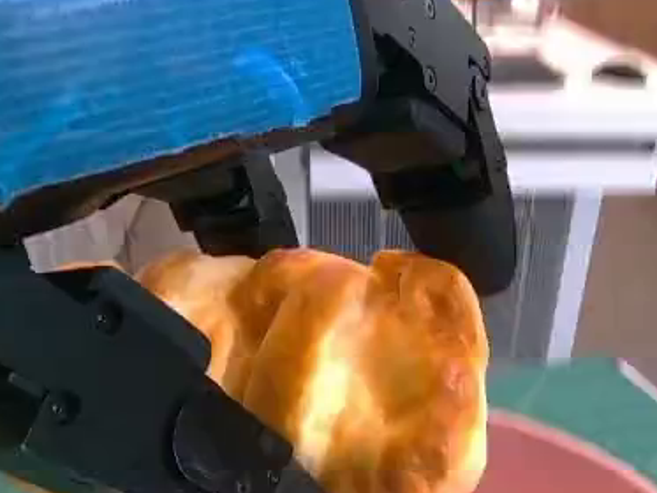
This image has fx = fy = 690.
[request] What's the depth of point <590, 360> in this frame in centimeters? Reply in plain English.
[reply] Looking through the camera, point <590, 360> is about 48 cm away.
[request] please estimate depth for point <590, 155>
Use centimeters. Reply in plain English.
[reply] By my estimate, point <590, 155> is 108 cm from the camera.
[request] Tell me how far it is between point <590, 155> and point <590, 360>. Use centimeters. Reply in plain English.
[reply] The direct distance between point <590, 155> and point <590, 360> works out to 68 cm.
[request] Could you estimate how far point <615, 326> is from the camera in centimeters? Reply in plain English.
[reply] Seen from the camera, point <615, 326> lies at a depth of 196 cm.
[request] Please compare point <531, 405> and point <562, 208> and say which is nearer to the camera. Reply in plain English.
[reply] Weighing point <531, 405> against point <562, 208> for camera distance, the nearer is point <531, 405>.
[request] distance point <580, 264> and point <404, 88>
Use centimeters. Reply in plain English.
[reply] Between point <580, 264> and point <404, 88>, the distance is 149 cm.
[request] Distance, point <562, 208> to point <615, 326> in centimeters? Reply in plain English.
[reply] The direct distance between point <562, 208> and point <615, 326> works out to 72 cm.
